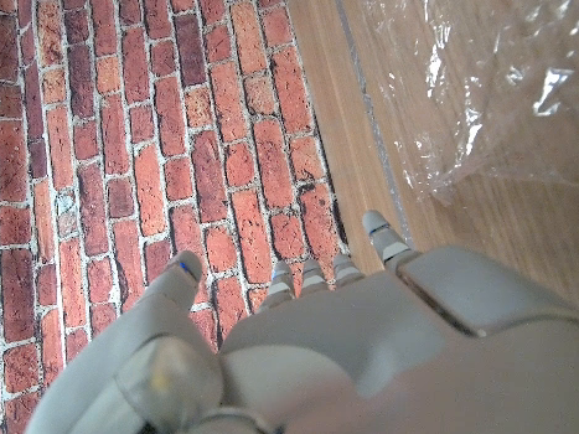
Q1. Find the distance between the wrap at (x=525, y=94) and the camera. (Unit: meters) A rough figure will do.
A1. 0.13 meters

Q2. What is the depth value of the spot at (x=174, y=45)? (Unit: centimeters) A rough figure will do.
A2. 63 centimeters

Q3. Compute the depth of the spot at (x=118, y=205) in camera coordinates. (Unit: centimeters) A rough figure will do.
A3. 57 centimeters

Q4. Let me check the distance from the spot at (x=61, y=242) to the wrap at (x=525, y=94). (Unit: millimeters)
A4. 759 millimeters

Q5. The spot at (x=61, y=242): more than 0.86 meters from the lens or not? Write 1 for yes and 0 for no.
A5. 0

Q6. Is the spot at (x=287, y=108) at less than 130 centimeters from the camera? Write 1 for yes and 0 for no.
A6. 1

